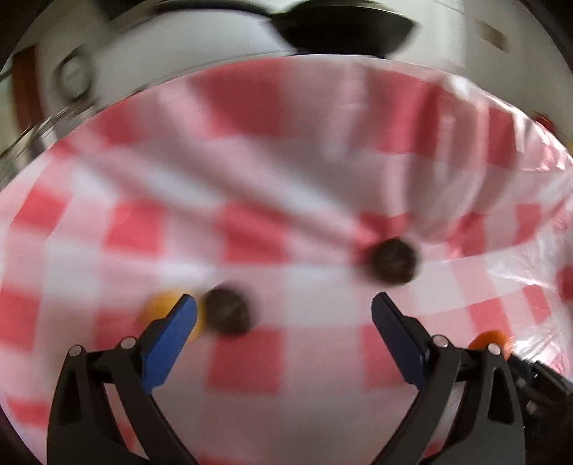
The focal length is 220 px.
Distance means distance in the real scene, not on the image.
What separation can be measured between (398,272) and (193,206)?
0.586 ft

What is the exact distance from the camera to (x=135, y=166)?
14.6cm

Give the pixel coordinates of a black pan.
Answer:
(340, 26)

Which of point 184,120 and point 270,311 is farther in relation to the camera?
point 270,311

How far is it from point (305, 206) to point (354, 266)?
0.075 m

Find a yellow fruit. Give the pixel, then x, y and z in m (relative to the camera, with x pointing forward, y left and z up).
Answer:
[161,307], at (0.134, 0.089, -0.051)

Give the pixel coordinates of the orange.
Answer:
[489, 339]

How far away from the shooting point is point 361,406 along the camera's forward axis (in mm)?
110

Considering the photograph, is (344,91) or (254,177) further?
(254,177)

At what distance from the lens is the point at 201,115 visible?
122 mm

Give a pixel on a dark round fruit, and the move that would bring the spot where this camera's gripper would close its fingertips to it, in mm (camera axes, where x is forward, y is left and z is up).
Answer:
(227,310), offset (18, 42, -19)

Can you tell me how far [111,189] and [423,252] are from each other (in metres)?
0.313

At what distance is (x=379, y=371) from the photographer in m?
0.127

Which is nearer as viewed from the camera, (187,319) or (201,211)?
(187,319)

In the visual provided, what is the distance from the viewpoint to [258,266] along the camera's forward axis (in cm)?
19.4

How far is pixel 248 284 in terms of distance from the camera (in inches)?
7.37

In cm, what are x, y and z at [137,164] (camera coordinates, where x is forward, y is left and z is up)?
(14.5, 12.2, 5.9)

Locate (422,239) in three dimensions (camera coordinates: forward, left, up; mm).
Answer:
(188, -134, -4)

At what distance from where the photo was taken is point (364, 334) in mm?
150

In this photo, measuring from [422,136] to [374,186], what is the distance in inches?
2.06

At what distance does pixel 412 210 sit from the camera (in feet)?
0.543
